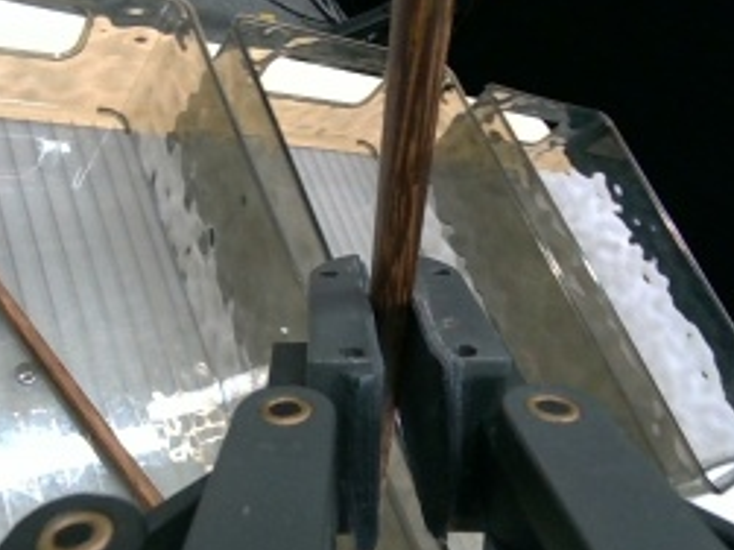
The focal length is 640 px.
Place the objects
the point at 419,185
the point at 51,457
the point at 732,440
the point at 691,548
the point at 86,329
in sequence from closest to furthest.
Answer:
the point at 691,548 → the point at 419,185 → the point at 51,457 → the point at 86,329 → the point at 732,440

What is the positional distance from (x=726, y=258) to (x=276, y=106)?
1.940 feet

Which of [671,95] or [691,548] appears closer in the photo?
[691,548]

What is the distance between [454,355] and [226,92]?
20.8 centimetres

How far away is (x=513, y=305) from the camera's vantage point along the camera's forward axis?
1.226 ft

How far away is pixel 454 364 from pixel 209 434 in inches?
7.78

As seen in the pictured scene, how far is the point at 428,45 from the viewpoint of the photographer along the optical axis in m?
0.076

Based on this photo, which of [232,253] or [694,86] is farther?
[694,86]

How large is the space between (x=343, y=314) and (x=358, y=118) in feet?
1.048

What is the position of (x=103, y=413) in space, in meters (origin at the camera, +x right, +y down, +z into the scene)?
(-0.098, 0.052, 0.231)

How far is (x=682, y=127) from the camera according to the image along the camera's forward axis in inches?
28.62

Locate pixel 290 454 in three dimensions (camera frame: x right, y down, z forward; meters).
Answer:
(-0.008, 0.018, 0.064)

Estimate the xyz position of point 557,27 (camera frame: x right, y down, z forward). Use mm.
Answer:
(229, -300, 778)

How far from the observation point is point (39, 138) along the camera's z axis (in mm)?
271

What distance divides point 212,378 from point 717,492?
0.256 meters

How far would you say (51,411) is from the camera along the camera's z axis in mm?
220

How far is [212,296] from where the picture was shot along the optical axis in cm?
26.6

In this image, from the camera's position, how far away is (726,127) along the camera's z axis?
2.299ft

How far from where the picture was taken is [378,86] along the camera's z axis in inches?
14.82

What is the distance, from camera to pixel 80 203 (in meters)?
0.268

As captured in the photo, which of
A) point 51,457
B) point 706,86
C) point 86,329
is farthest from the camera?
point 706,86

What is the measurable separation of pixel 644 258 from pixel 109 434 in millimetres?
402

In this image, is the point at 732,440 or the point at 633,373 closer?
the point at 633,373
